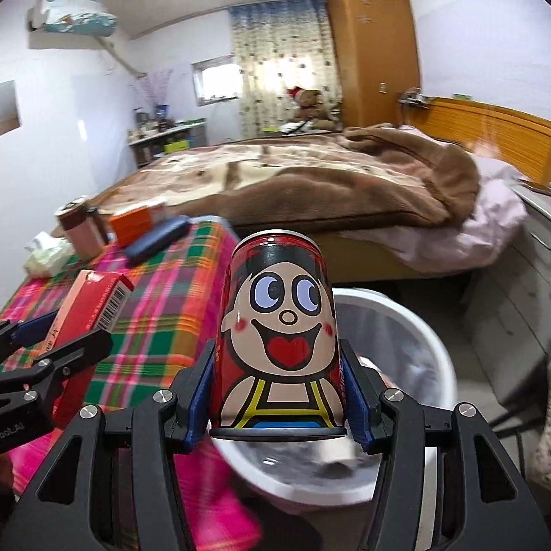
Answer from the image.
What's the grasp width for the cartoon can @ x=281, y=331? 4.5 cm
